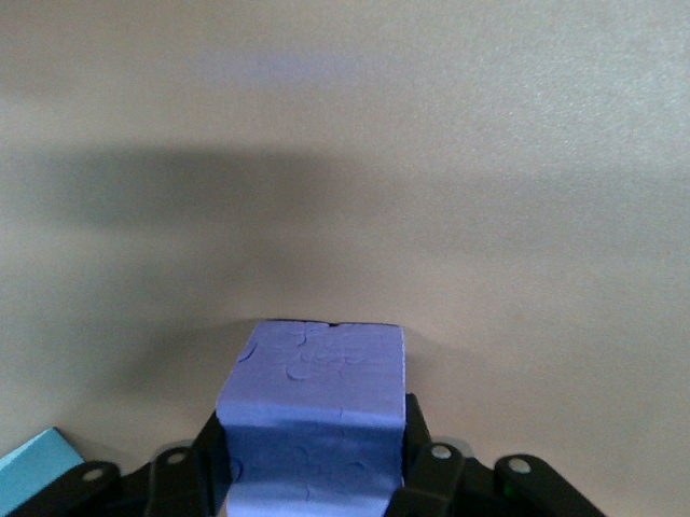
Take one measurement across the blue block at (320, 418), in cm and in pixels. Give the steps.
Actual span ≈ 5.5 cm
Edges: (219, 418), (404, 418)
Apparent span = 404 - 219 = 185 px
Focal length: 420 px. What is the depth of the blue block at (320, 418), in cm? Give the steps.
Distance = focal length * actual span / apparent span = 420 * 5.5 / 185 = 12.5 cm
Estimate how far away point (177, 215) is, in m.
0.174
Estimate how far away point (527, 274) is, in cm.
16.4
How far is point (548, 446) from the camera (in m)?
0.186
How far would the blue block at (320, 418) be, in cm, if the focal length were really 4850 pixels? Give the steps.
Distance = focal length * actual span / apparent span = 4850 * 5.5 / 185 = 144.2 cm
